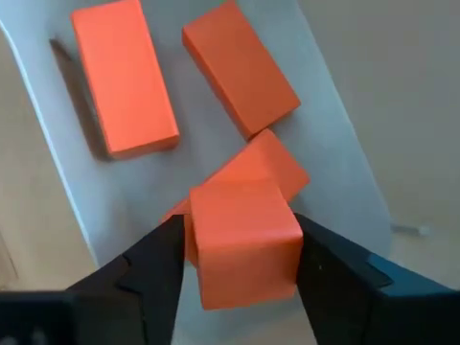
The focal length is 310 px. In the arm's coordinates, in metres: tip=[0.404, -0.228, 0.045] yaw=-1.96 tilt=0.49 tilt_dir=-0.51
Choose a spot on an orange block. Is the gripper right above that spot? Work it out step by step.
Orange block: at (244, 243)
Where the gripper would land: (239, 226)
Error right in the image ≈ -0.002 m
Error up in the image ≈ -0.004 m
Image right, in the arm's axes = (cos(yaw), sin(yaw)) = (cos(-1.96), sin(-1.96)) = (-0.379, -0.925)
Image up, in the arm's axes = (-sin(yaw), cos(yaw)) = (0.925, -0.379)
Move = error right · image right + error up · image up = -0.002 · (-0.379, -0.925) + (-0.004) · (0.925, -0.379) = (-0.003, 0.003) m
New position = tip + move = (0.404, -0.228) + (-0.003, 0.003) = (0.401, -0.225) m
Distance to move = √((-0.003)² + 0.003²) = 0.004 m
Lined up (within 0.02 m)? 0.004 < 0.02, so yes
